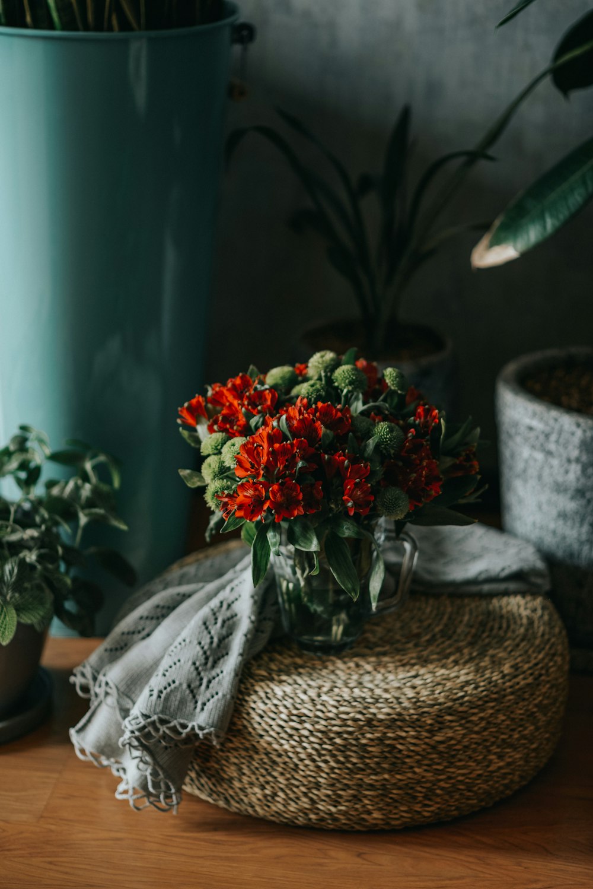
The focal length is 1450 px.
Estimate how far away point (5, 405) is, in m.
2.179
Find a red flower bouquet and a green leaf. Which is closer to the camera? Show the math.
Red flower bouquet: at (326, 462), depth: about 169.3 cm
Green leaf: at (394, 174), depth: about 237.8 cm
Compare the depths: 169.3 < 237.8
Closer: red flower bouquet
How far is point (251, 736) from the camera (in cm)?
181.4
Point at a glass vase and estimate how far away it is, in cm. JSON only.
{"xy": [328, 599], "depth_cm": 186.2}
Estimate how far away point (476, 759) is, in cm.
182.4
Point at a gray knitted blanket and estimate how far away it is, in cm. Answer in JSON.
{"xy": [216, 642], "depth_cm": 187.9}
